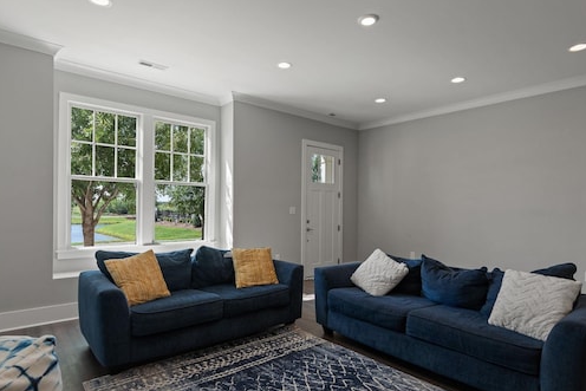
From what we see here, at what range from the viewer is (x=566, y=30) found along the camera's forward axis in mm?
3384

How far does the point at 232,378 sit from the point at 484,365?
5.57 feet

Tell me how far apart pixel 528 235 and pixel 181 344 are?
456cm

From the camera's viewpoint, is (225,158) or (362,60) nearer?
(362,60)

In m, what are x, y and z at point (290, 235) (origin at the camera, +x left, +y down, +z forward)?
(0.06, 0.65, 5.84)

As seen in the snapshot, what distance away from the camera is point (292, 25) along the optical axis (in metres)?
3.28

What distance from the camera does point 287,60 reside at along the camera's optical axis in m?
4.07

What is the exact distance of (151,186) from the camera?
4725 millimetres

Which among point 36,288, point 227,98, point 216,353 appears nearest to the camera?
point 216,353

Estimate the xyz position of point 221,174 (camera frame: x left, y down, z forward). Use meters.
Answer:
(1.06, -0.31, 5.39)

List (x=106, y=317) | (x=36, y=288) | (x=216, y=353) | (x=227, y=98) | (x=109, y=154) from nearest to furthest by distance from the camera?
(x=106, y=317) < (x=216, y=353) < (x=36, y=288) < (x=109, y=154) < (x=227, y=98)

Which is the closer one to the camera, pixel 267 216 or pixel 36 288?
pixel 36 288

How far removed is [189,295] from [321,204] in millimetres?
3609

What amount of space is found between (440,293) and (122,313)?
2512 mm

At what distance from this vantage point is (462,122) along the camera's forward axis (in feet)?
18.6

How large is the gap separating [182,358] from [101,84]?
3.34 metres

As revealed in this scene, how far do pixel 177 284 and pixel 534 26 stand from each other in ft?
12.8

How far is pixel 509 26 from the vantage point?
3.31 meters

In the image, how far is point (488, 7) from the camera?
3.01m

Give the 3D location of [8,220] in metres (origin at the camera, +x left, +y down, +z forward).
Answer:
(2.73, 0.24, 3.42)

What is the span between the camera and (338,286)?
3.58 meters

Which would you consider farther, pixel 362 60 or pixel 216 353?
pixel 362 60

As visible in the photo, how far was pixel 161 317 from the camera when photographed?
2.76 m
